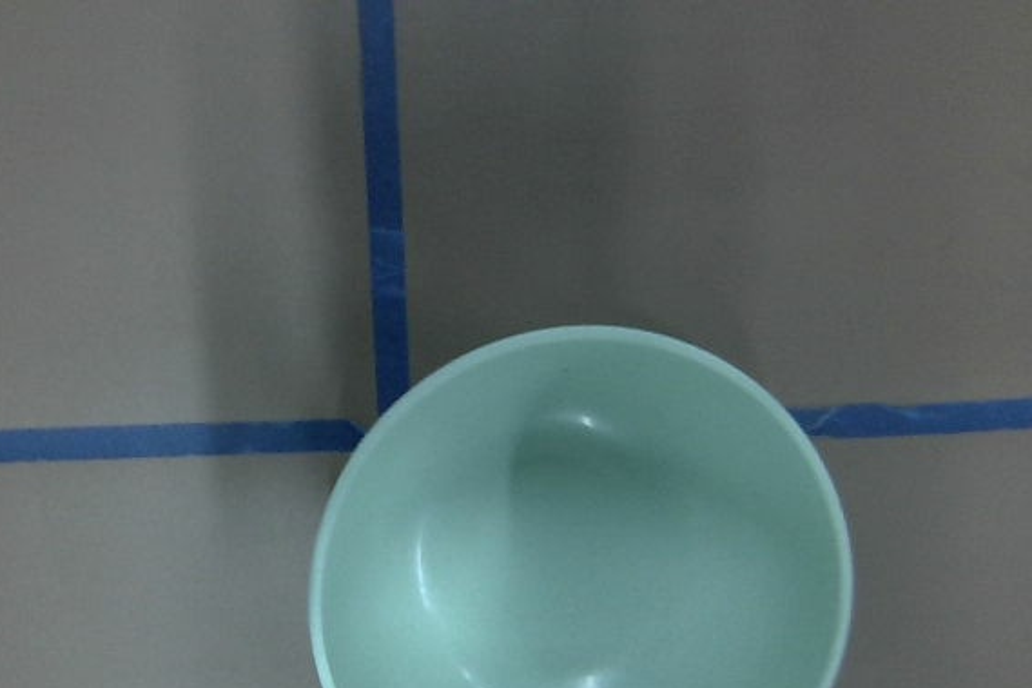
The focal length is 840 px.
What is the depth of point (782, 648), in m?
0.228
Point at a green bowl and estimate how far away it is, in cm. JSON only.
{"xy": [583, 570], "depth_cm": 25.7}
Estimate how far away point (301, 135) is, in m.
0.238
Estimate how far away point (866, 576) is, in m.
0.271
